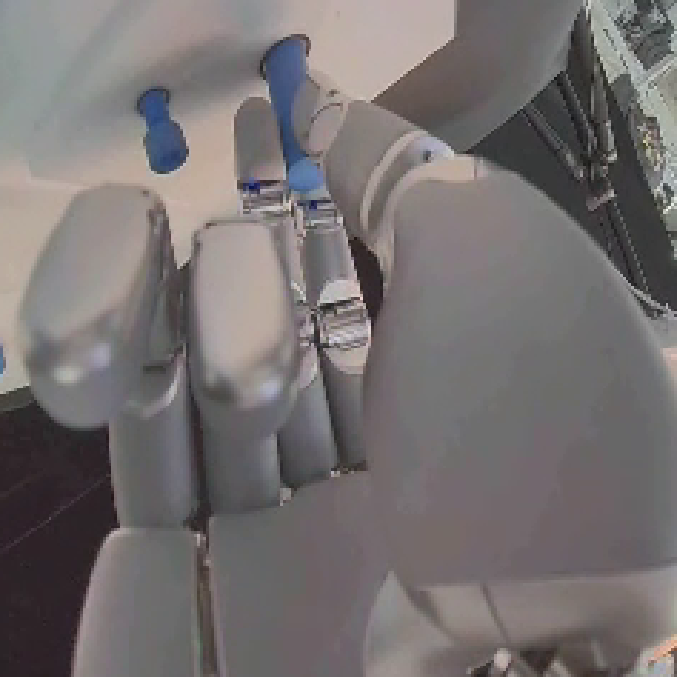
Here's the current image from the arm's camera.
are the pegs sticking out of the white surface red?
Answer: No, the pegs on the white surface are blue.
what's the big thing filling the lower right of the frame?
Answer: It's the smooth grey base of the robot hand's thumb.
I need the actual distance from the point at <69, 158> to the small blue peg at <284, 87>, not the on-screen one. Measure in m.
Answer: It's about 0.079 metres.
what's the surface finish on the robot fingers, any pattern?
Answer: smooth plain grey, no pattern
